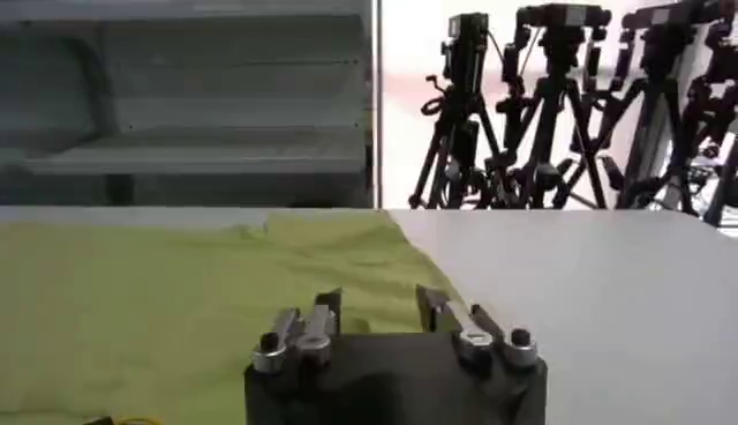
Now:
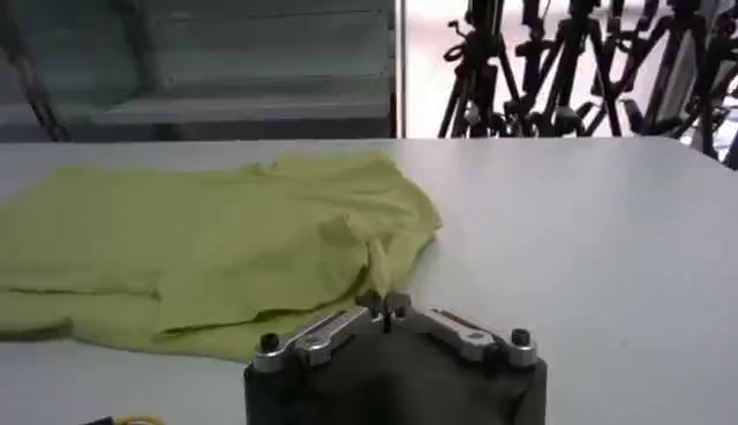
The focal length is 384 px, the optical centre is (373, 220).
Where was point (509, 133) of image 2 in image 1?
[489, 188]
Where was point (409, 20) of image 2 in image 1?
[386, 72]
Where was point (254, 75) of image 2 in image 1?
[221, 123]
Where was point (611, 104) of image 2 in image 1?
[591, 160]
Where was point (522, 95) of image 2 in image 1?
[503, 151]
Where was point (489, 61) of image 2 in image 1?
[470, 118]
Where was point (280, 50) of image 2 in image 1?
[250, 98]
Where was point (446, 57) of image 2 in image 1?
[424, 110]
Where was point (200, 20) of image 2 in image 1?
[164, 65]
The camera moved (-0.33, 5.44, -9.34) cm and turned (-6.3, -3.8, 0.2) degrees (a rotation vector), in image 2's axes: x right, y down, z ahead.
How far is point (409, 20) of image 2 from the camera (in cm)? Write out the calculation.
Same point in image 1: (386, 72)
Lens distortion: small
With the camera's turn undone = (386, 72) rotated by (6.3, 3.8, -0.2) degrees = (412, 20)
Parallax in x = 412 − 409 = 3 px, too small to triangulate
Depth by eye ≈ 125.9 cm
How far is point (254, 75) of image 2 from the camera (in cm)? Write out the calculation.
Same point in image 1: (221, 123)
Lens distortion: small
With the camera's turn undone = (221, 123) rotated by (6.3, 3.8, -0.2) degrees = (245, 80)
Parallax in x = 245 − 254 = -9 px, too small to triangulate
Depth by eye ≈ 138.0 cm
